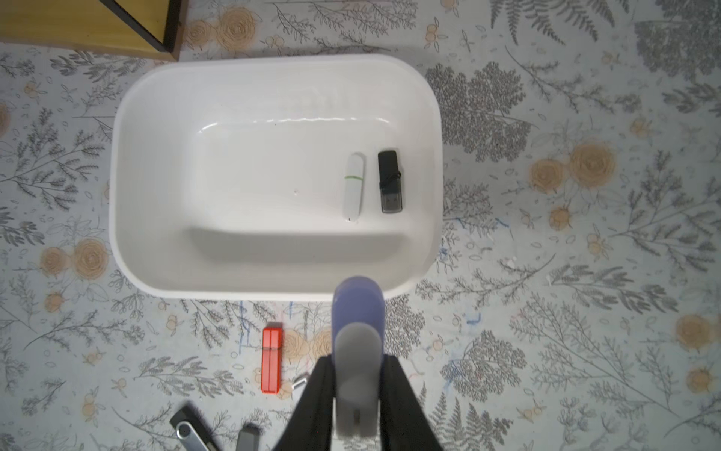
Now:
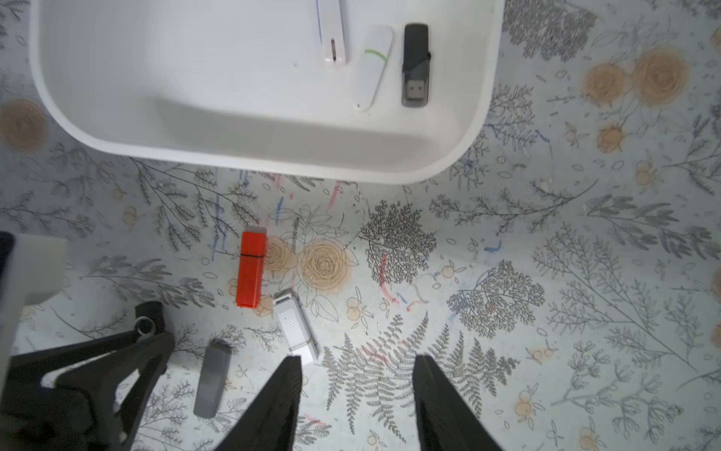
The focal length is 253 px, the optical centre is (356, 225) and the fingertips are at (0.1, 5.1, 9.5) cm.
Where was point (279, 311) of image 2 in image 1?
[297, 394]
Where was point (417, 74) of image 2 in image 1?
[390, 189]
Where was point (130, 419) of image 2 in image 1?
out of view
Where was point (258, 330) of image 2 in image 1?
[281, 412]
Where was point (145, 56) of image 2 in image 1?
[181, 197]
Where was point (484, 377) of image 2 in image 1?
[483, 438]
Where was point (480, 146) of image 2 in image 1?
[450, 237]
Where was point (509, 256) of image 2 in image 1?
[489, 326]
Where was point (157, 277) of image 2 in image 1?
[196, 372]
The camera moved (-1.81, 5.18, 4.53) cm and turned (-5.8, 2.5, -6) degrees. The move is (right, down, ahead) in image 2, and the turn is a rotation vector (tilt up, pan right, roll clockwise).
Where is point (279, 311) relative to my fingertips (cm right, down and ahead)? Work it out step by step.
Same point in image 1: (297, 394)
Lens distortion: small, but non-square pixels can throw off triangulation
Depth ≈ 19.7 cm
Right of the camera ≈ -6.1 cm
Down from the camera ≈ 6.2 cm
Offset = (right, down, depth) − fingertips = (-6.1, 6.2, 19.7) − (0.1, 5.1, 9.5) = (-6.2, 1.1, 10.2) cm
Would closing now pinch that exact spot? no
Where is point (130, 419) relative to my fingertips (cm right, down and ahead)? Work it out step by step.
Same point in image 1: out of view, so can't triangulate
Depth ≈ 15.2 cm
Right of the camera ≈ -13.7 cm
Down from the camera ≈ 10.9 cm
Offset = (right, down, depth) − fingertips = (-13.7, 10.9, 15.2) − (0.1, 5.1, 9.5) = (-13.8, 5.8, 5.7) cm
Would closing now pinch that exact spot? no
